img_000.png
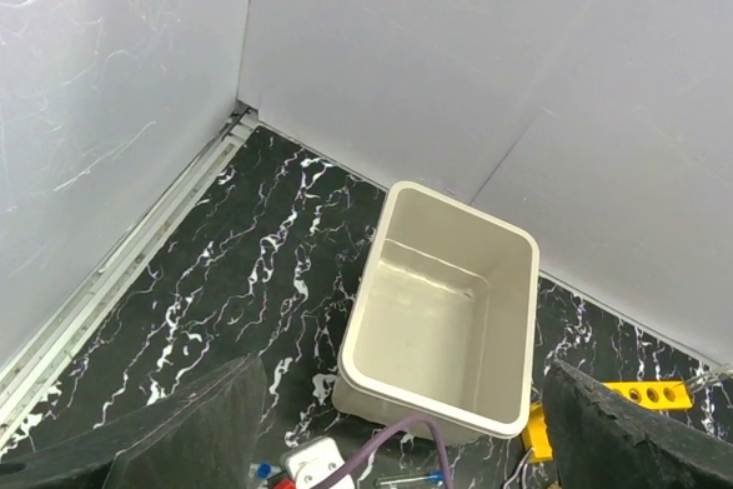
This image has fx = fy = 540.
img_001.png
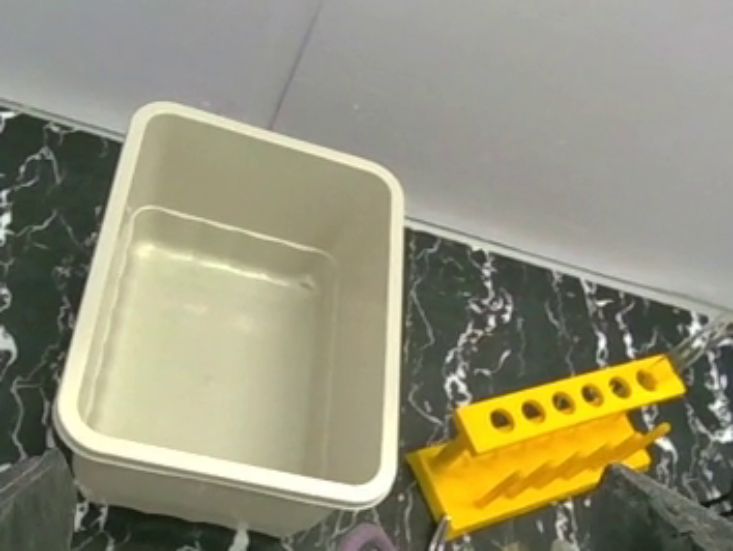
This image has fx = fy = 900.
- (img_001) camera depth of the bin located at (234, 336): 75 cm.
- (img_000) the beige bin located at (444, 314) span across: 21 cm.
